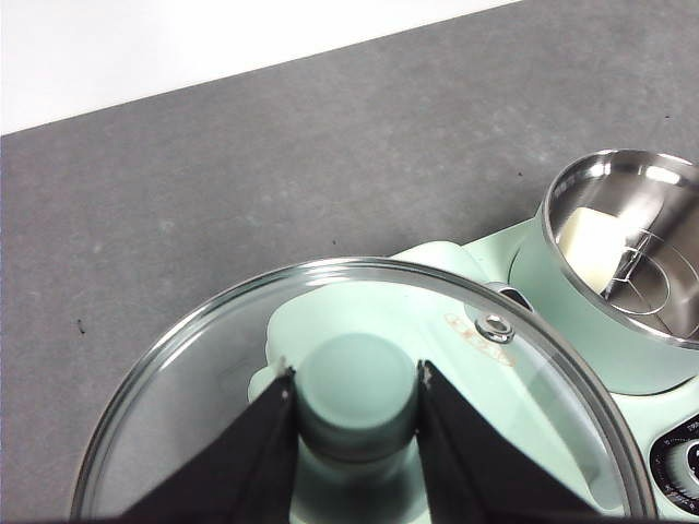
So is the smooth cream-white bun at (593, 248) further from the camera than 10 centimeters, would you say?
yep
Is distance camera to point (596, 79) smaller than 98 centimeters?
yep
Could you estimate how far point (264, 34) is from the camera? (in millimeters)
about 594 millimeters
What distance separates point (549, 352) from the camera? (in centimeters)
about 16.3 centimeters
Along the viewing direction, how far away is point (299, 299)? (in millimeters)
about 175 millimeters
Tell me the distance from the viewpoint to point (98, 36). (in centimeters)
about 50.7 centimeters
